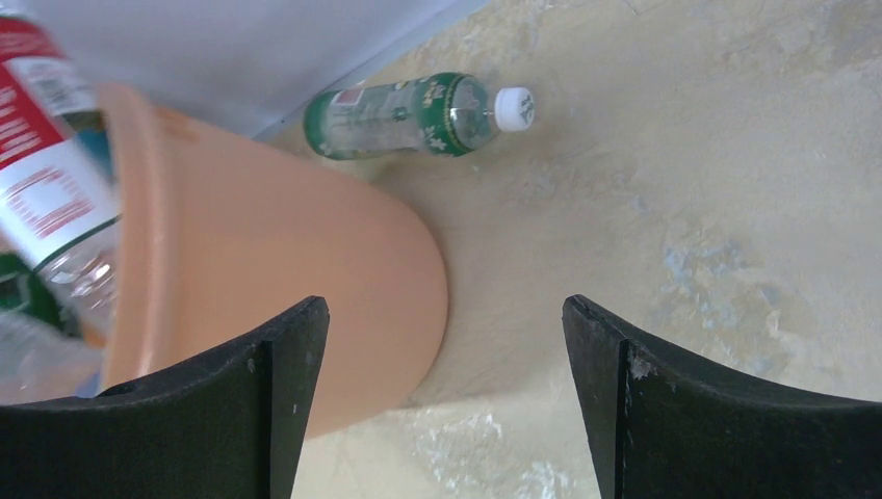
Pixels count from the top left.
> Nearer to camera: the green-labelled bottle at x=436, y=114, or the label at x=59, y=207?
label
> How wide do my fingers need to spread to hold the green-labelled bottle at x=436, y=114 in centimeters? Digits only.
5.4
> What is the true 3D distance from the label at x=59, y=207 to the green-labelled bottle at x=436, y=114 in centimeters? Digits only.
22.7
